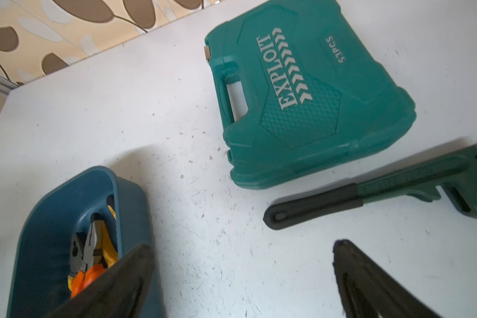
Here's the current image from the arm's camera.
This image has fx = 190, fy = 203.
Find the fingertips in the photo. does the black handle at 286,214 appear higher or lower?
In the photo, the black handle at 286,214 appears higher than the fingertips.

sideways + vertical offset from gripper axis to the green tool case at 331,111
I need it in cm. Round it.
The in-plane displacement from the gripper axis to the green tool case at 331,111 amounts to 9 cm to the right and 3 cm up.

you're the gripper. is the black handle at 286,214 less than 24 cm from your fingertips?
yes

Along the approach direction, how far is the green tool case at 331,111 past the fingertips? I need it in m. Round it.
Still 0.13 m.

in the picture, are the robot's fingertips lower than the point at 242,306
No.

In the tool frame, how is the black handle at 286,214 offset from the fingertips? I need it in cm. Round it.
In the end effector's frame, the offset from the fingertips to the black handle at 286,214 is 5 cm to the right, 7 cm down and 10 cm forward.

